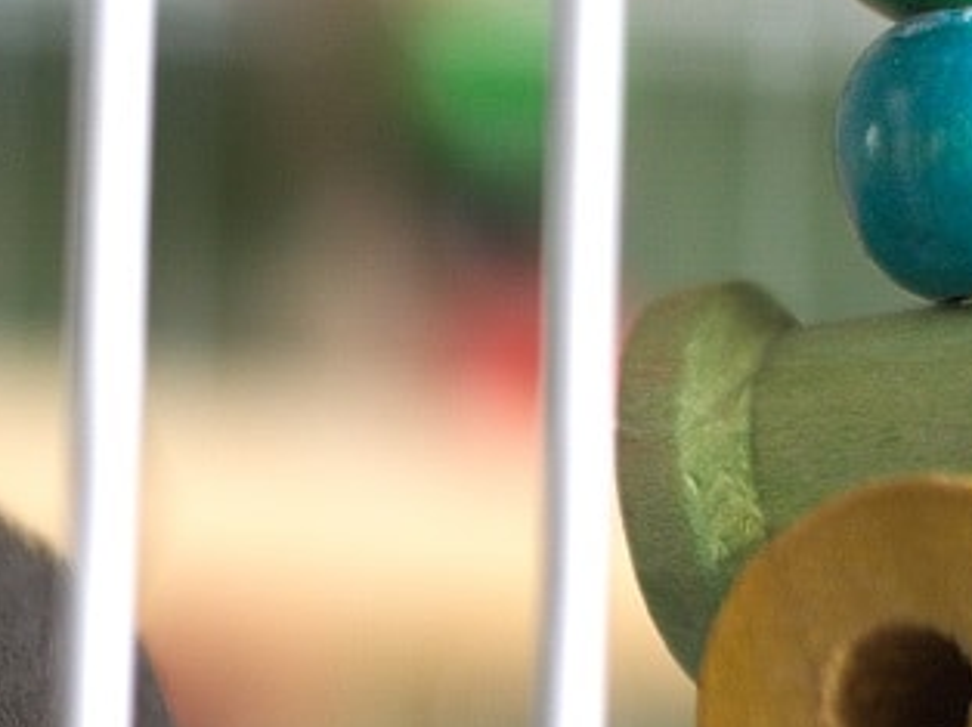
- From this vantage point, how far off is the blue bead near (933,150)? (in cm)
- 16.5 centimetres
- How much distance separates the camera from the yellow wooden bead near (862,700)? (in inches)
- 5.9 inches
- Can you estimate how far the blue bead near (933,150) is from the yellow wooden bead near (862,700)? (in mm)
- 29 millimetres
